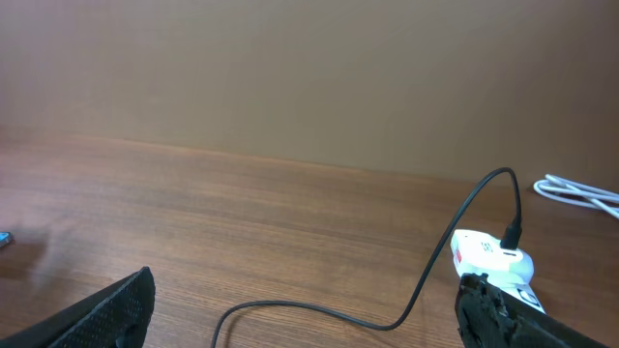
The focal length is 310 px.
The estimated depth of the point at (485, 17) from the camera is 471mm.
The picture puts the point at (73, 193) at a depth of 478mm.
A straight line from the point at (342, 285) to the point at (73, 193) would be 430mm long.
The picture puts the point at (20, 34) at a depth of 626mm.
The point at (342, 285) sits 341mm from the camera.
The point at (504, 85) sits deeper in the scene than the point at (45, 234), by 119mm.
